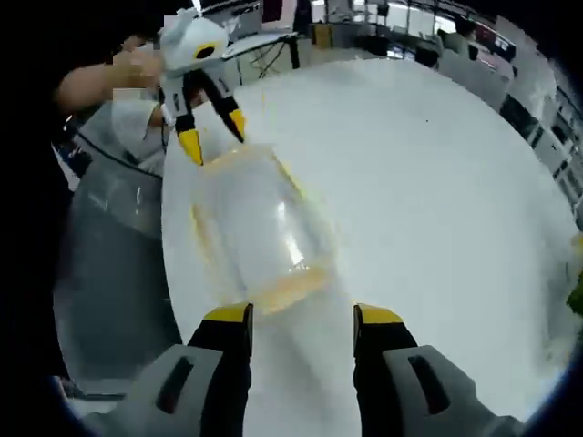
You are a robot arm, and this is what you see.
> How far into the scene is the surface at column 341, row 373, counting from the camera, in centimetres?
About 15.6 centimetres
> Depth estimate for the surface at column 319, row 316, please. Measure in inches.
About 7.6 inches
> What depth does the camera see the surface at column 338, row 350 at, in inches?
About 6.7 inches
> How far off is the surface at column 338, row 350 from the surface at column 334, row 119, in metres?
About 0.393 metres
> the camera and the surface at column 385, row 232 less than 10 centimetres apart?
No
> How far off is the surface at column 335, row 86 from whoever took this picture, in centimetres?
About 44.1 centimetres
